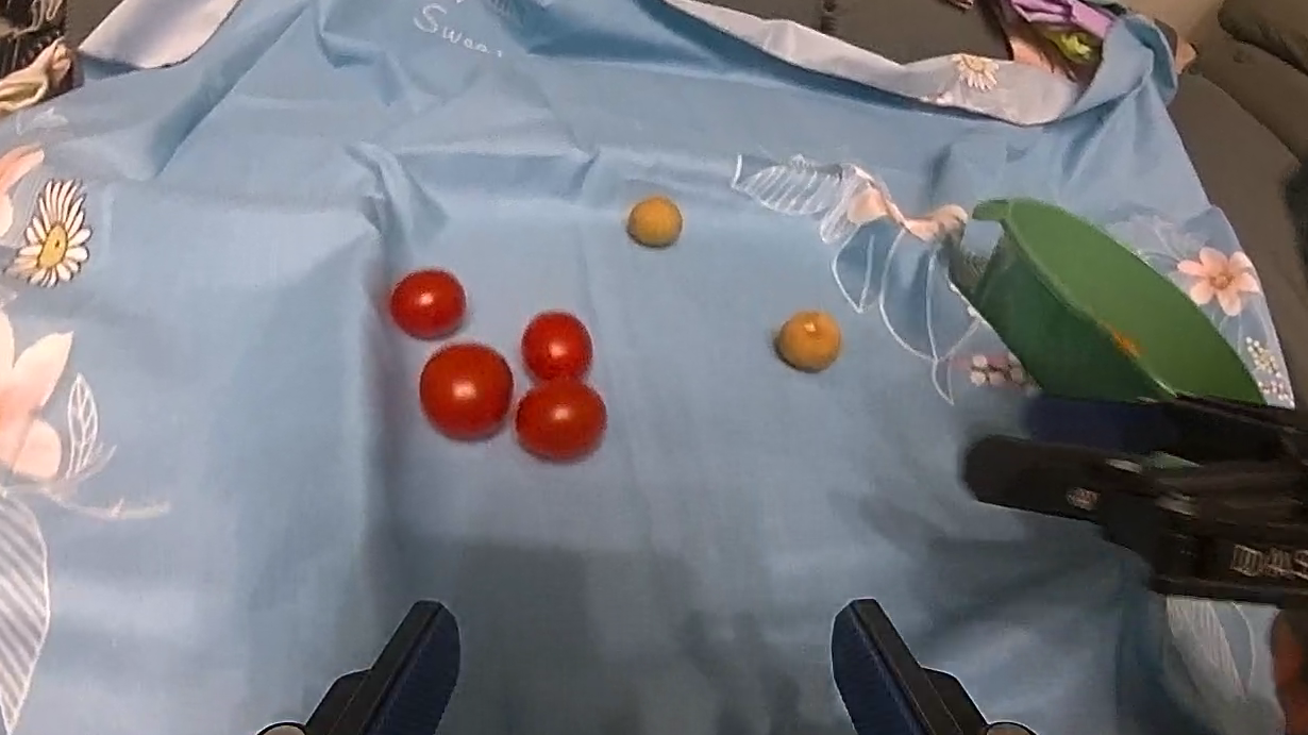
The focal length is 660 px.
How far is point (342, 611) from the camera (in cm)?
14.1
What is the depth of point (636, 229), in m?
0.311
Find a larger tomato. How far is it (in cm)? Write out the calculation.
Position in the image: (463, 383)
Edge pixels: (466, 343), (466, 440)
Size in pixels = 440 - 343 = 97 px
True size ≈ 3.2 cm
Depth = focal length * true size / size in pixels = 660 * 3.2 / 97 = 21.8 cm
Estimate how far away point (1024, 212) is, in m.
0.328
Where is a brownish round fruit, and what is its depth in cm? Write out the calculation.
Position in the image: (811, 339)
Edge pixels: (775, 341), (841, 341)
Size in pixels = 841 - 775 = 66 px
True size ≈ 2.9 cm
Depth = focal length * true size / size in pixels = 660 * 2.9 / 66 = 29.0 cm
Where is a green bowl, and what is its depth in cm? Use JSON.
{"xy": [1094, 326], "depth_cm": 23.2}
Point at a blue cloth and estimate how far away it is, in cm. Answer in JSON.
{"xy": [132, 483], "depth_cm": 16.1}
